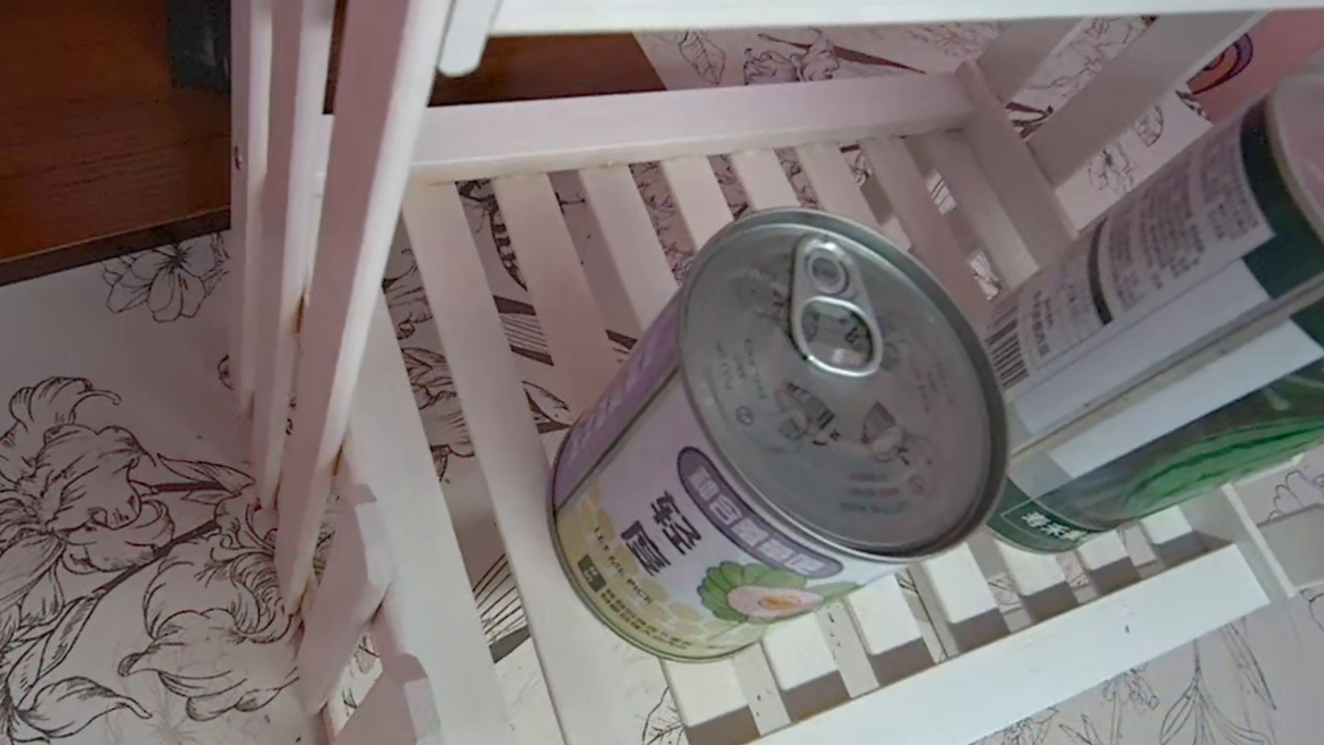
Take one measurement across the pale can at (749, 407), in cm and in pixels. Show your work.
Actual size: about 6.6 cm
Edge pixels: (686, 277), (840, 595)
Size in the image = sqrt((840 - 686)^2 + (595 - 277)^2) = 353 px
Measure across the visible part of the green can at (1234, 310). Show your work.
Actual size: about 7.1 cm
Edge pixels: (1174, 160), (1292, 455)
Size in the image = sqrt((1292 - 1174)^2 + (455 - 160)^2) = 318 px
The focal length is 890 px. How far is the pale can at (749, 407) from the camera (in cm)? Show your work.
Depth = focal length * actual size / size in the image = 890 * 6.6 / 353 = 16.6 cm
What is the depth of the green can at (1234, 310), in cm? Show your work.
Depth = focal length * actual size / size in the image = 890 * 7.1 / 318 = 19.9 cm
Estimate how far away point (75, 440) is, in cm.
33.7
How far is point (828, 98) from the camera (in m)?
0.33
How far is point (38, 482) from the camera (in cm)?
32.8
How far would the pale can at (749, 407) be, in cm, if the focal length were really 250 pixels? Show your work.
Depth = focal length * actual size / size in the image = 250 * 6.6 / 353 = 4.7 cm
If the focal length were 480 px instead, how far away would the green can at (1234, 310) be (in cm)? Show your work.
Depth = focal length * actual size / size in the image = 480 * 7.1 / 318 = 10.7 cm
